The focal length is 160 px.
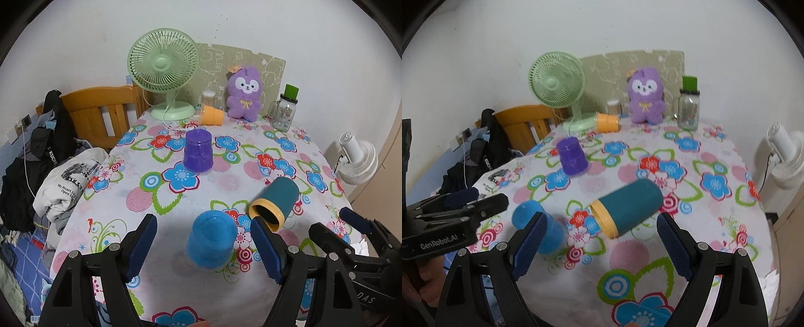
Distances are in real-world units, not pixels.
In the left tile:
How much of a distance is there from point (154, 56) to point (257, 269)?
1.789 ft

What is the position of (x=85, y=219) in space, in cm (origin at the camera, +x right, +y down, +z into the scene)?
(-23.3, 8.8, 23.4)

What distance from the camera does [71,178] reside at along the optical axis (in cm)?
38.4

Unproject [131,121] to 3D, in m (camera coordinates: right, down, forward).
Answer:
(-0.366, -0.275, 0.701)

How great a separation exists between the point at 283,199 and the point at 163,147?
320mm

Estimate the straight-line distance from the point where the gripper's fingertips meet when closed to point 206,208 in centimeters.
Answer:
15.4

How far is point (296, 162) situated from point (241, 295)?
38.6 centimetres

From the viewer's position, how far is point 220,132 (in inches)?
18.90

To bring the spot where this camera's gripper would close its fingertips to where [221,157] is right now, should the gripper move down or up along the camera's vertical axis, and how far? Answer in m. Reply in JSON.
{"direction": "up", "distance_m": 0.081}

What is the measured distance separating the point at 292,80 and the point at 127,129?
83.1cm

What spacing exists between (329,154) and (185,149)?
3.112 feet

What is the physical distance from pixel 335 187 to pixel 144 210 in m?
0.52

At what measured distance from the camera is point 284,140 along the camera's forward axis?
0.49 metres

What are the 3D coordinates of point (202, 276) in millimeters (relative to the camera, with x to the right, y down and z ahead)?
(1, 151, 194)

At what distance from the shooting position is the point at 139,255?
7.6 centimetres

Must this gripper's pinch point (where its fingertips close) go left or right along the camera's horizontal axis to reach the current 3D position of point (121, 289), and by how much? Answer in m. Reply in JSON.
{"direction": "left", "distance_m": 0.034}

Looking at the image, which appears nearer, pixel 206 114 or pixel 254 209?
pixel 254 209

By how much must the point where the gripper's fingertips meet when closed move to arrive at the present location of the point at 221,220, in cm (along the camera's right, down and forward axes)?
(2.3, 1.9, 4.5)

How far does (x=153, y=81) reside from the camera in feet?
1.26

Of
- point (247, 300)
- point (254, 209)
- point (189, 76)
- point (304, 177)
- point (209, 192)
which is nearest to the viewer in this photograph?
point (247, 300)

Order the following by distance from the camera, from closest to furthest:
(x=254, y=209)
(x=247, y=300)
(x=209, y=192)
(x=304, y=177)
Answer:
(x=247, y=300)
(x=254, y=209)
(x=209, y=192)
(x=304, y=177)

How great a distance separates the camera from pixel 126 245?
7.4cm

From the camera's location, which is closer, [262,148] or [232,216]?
[232,216]

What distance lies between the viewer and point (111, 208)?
0.26 m

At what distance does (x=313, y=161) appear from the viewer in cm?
42.0

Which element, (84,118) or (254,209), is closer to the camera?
(254,209)

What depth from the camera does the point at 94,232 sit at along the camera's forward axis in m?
0.22
